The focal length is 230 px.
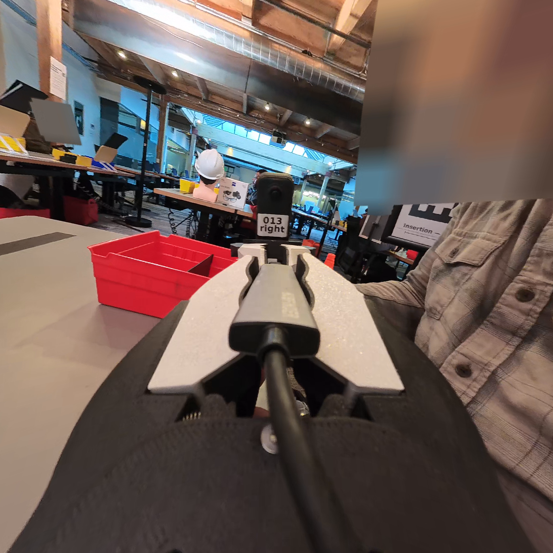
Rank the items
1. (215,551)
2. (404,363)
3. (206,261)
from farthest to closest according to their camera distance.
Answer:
(206,261), (404,363), (215,551)

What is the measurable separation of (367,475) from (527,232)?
0.301 m

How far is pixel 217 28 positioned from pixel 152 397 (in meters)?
4.371

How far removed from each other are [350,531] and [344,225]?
15.382 feet

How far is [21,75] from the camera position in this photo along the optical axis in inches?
183.96

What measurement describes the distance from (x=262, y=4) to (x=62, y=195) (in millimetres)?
3580

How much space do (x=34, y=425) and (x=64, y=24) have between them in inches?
304.48

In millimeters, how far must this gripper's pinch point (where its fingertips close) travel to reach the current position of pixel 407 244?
671

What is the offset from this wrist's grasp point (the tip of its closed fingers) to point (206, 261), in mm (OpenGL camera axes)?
(-154, 23, -364)

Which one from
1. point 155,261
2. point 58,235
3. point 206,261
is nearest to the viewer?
point 206,261

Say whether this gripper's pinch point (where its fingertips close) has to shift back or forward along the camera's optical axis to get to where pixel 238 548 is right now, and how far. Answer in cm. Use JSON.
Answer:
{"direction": "back", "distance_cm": 10.6}

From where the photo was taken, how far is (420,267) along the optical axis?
404 millimetres

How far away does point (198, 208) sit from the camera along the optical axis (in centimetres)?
184.2

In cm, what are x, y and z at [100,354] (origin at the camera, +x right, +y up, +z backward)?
(-23.2, -10.3, -30.7)

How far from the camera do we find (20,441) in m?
0.200

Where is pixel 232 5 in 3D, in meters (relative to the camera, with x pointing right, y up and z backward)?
(-0.611, 3.722, -3.188)

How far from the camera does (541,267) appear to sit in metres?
0.209

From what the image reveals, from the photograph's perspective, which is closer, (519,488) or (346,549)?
(346,549)

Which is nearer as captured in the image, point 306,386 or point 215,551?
point 215,551

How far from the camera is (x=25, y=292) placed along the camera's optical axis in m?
0.384

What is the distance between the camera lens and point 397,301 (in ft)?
1.264

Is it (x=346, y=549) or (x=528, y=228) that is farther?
(x=528, y=228)

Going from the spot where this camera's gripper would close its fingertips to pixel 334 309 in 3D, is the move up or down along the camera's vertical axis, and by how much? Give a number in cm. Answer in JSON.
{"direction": "down", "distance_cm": 2.3}

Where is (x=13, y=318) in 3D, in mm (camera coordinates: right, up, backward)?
(-368, -59, -325)

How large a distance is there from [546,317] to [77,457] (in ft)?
1.015

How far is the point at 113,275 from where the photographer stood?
374 mm

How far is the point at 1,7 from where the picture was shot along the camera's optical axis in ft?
13.691
